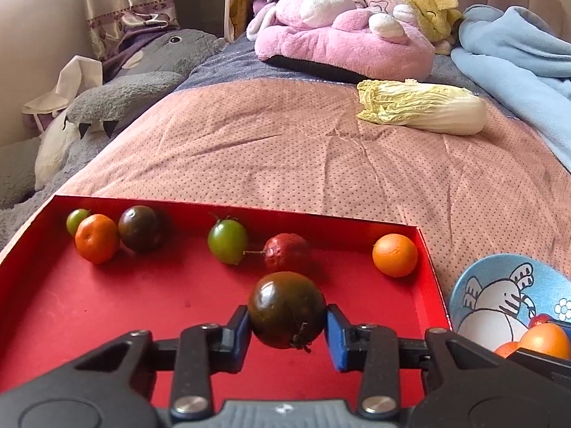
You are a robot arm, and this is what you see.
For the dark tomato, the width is 3.5 cm.
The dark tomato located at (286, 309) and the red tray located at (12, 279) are 23.5 cm apart.
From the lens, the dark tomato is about 13.7 cm away.
